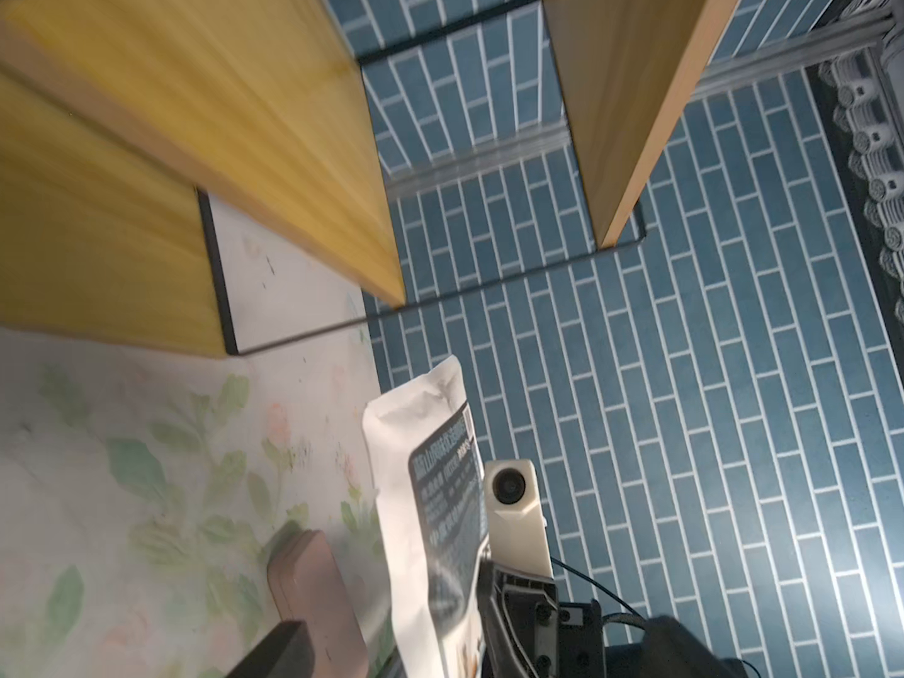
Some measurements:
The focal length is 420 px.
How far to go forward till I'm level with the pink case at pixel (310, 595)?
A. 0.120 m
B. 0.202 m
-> B.
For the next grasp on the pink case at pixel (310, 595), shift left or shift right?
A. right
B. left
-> B.
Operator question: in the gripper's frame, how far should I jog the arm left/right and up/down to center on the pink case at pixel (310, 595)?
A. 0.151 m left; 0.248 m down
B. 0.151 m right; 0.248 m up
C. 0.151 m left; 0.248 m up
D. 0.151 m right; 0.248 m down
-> A.
